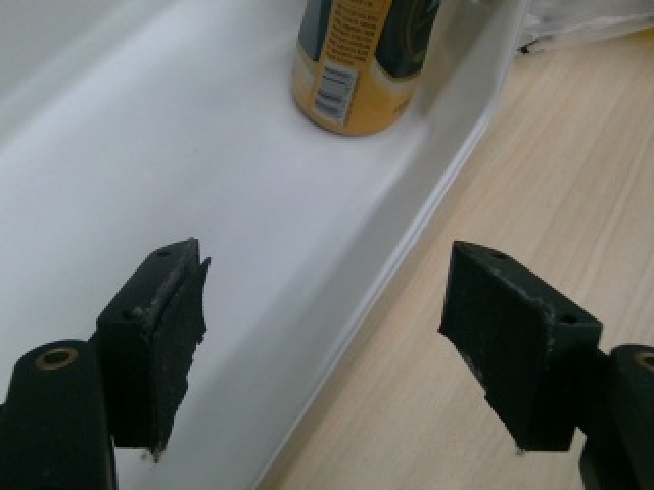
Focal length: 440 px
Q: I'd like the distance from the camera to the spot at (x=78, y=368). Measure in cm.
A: 6.0
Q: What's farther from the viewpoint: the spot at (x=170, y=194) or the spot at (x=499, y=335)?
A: spot at (x=170, y=194)
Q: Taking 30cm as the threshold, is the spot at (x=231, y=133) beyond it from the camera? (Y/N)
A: N
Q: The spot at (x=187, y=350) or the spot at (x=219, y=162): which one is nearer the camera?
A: spot at (x=187, y=350)
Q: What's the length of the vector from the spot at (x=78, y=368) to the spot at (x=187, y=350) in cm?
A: 2.4
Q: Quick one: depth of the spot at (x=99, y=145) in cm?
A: 20.2
